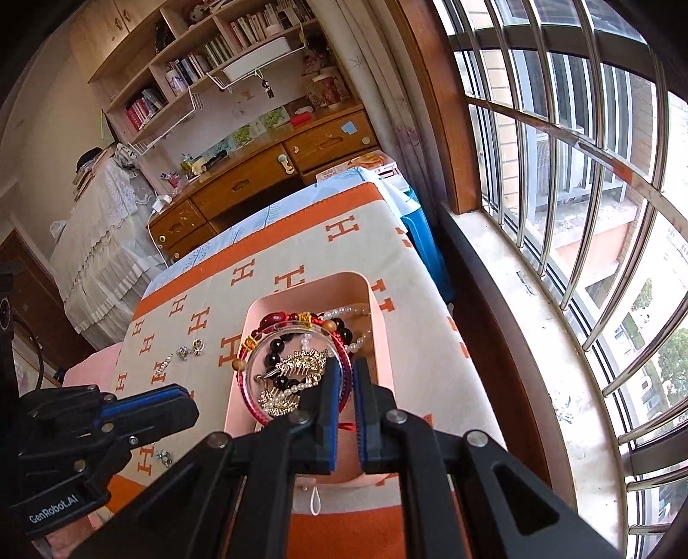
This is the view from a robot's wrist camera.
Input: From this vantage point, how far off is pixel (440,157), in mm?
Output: 741 mm
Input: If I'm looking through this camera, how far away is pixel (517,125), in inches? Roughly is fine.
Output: 15 in
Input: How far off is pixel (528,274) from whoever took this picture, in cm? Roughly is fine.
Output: 59 cm
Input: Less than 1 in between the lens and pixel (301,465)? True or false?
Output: false
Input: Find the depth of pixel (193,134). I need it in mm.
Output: 1174 mm
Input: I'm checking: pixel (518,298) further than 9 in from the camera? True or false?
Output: true
